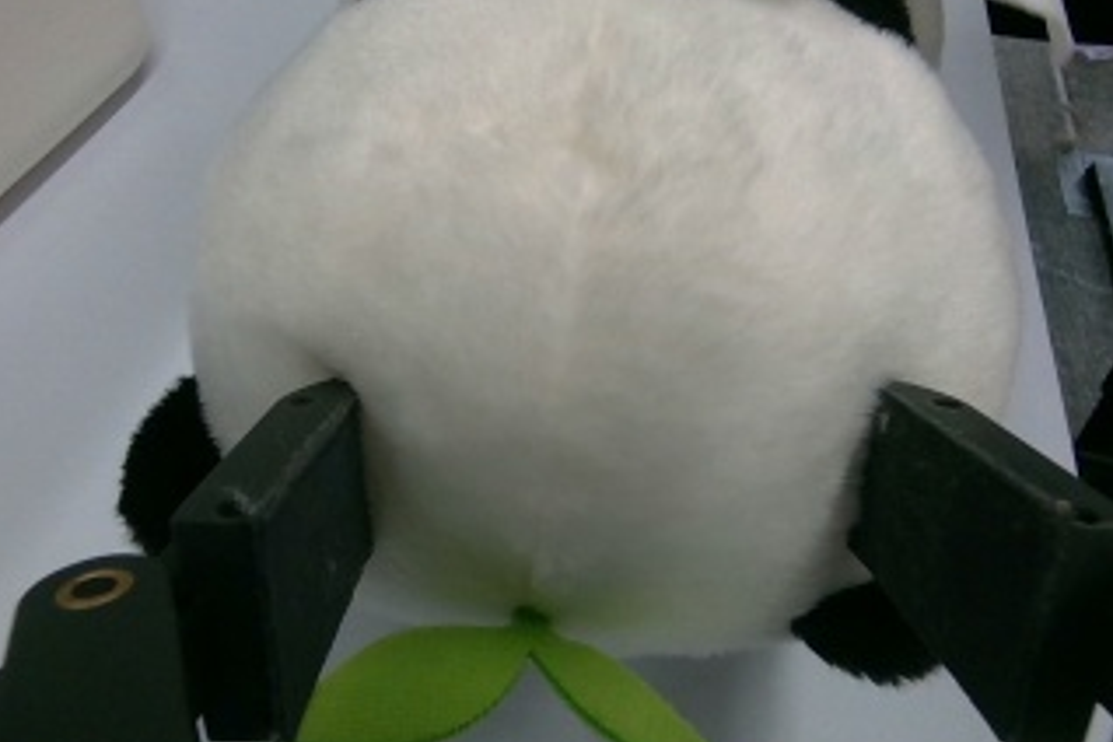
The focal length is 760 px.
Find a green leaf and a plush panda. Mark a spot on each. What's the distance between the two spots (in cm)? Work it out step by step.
Green leaf: pixel (428, 680), depth ≈ 9.1 cm
Plush panda: pixel (603, 218), depth ≈ 10.0 cm
Difference across the image ≈ 6.1 cm
Depth difference = 10.0 - 9.1 = 0.9 cm
Distance = √(difference across the image² + depth difference²) = √(6.1² + 0.9²) = 6.2 cm
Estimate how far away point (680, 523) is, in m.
0.093
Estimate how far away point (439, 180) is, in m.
0.088
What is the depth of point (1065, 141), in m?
1.314
